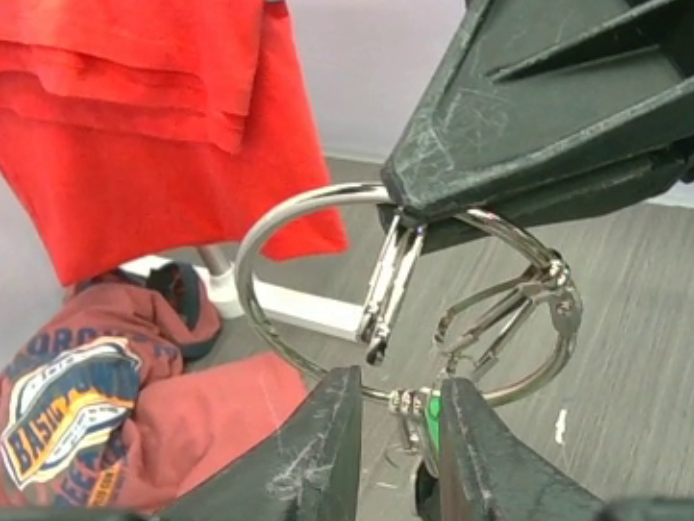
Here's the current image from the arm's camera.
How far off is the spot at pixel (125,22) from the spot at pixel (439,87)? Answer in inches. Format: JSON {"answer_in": 17.3}
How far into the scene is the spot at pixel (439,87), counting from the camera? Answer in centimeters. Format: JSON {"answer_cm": 15.2}
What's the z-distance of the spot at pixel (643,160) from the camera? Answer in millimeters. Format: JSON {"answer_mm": 173}
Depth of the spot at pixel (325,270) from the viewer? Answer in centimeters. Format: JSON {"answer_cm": 80.8}
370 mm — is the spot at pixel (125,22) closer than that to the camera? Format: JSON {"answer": false}
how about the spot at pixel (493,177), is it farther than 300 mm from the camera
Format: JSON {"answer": false}
